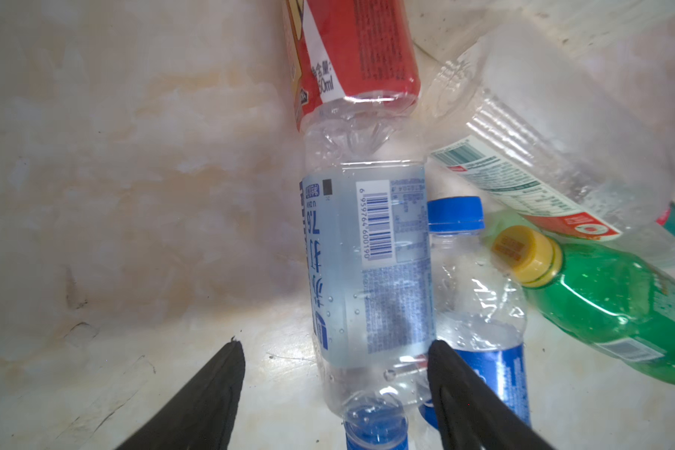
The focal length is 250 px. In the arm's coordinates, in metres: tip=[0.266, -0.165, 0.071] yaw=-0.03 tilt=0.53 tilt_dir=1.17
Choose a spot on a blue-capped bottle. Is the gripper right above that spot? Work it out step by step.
Blue-capped bottle: at (480, 317)
Spot straight below the gripper: (329, 350)
Gap right in the picture ≈ 0.074 m
Gap up in the picture ≈ 0.005 m
Picture right, in the arm's axes = (cos(yaw), sin(yaw)) = (cos(-0.03), sin(-0.03)) = (1.000, -0.030)
Picture up, in the arm's axes = (-sin(yaw), cos(yaw)) = (0.030, 1.000)
Move = gap right × picture right + gap up × picture up = 0.074 × (1.000, -0.030) + 0.005 × (0.030, 1.000) = (0.074, 0.003) m
Target = tip + move = (0.266, -0.165) + (0.074, 0.003) = (0.340, -0.162) m
Length of the move = √(0.074² + 0.003²) = 0.074 m
Lined up (within 0.02 m)? 0.074 ≥ 0.02, so no
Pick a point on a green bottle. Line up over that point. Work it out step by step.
Green bottle: at (612, 300)
Spot straight below the gripper: (329, 350)
Gap right in the picture ≈ 0.155 m
Gap up in the picture ≈ 0.008 m
Picture right, in the arm's axes = (cos(yaw), sin(yaw)) = (cos(-0.03), sin(-0.03)) = (1.000, -0.030)
Picture up, in the arm's axes = (-sin(yaw), cos(yaw)) = (0.030, 1.000)
Move = gap right × picture right + gap up × picture up = 0.155 × (1.000, -0.030) + 0.008 × (0.030, 1.000) = (0.155, 0.003) m
Target = tip + move = (0.266, -0.165) + (0.155, 0.003) = (0.421, -0.162) m
Length of the move = √(0.155² + 0.003²) = 0.155 m
Lined up already (within 0.02 m)? 0.155 ≥ 0.02, so no
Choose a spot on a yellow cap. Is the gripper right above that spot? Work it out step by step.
Yellow cap: at (528, 250)
Spot straight below the gripper: (329, 350)
Gap right in the picture ≈ 0.113 m
Gap up in the picture ≈ 0.032 m
Picture right, in the arm's axes = (cos(yaw), sin(yaw)) = (cos(-0.03), sin(-0.03)) = (1.000, -0.030)
Picture up, in the arm's axes = (-sin(yaw), cos(yaw)) = (0.030, 1.000)
Move = gap right × picture right + gap up × picture up = 0.113 × (1.000, -0.030) + 0.032 × (0.030, 1.000) = (0.114, 0.029) m
Target = tip + move = (0.266, -0.165) + (0.114, 0.029) = (0.380, -0.136) m
Length of the move = √(0.114² + 0.029²) = 0.118 m
Lined up (within 0.02 m)? 0.118 ≥ 0.02, so no
